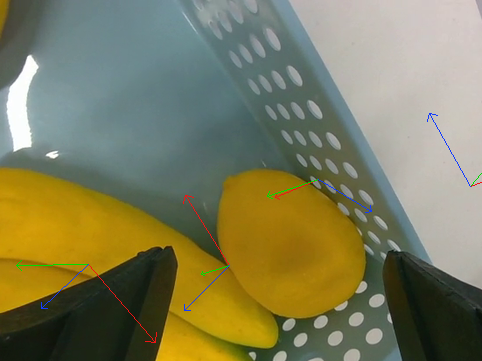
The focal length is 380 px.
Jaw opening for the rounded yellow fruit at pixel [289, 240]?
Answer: Approx. 59 millimeters
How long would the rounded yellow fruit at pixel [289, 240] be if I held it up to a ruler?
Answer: Approx. 83 millimeters
